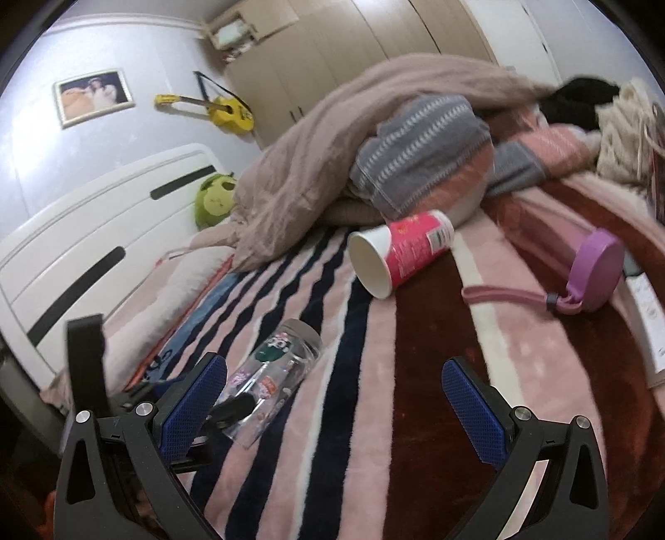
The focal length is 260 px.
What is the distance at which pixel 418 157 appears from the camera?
323 mm

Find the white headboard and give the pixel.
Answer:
[83, 245]

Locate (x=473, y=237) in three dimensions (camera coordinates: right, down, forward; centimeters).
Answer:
(19.3, -6.2, 30.7)

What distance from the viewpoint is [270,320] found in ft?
1.193

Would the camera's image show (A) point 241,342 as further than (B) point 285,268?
No

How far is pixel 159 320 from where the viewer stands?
456mm

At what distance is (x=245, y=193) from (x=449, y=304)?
2.438 feet

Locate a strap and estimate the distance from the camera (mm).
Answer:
(513, 293), 192 mm

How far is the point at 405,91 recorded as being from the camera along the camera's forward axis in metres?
0.370

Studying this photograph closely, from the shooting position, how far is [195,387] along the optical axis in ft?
0.264

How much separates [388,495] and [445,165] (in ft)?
1.238

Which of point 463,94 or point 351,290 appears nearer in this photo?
point 351,290

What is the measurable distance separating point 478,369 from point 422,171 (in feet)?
0.919

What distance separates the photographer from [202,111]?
1.366 meters

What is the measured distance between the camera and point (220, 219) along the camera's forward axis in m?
1.090

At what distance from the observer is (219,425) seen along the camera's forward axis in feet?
0.460

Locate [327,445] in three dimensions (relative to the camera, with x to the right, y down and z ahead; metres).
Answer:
(-0.003, 0.129, 0.175)

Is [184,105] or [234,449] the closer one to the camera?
[234,449]

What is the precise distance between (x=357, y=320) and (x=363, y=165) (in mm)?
275
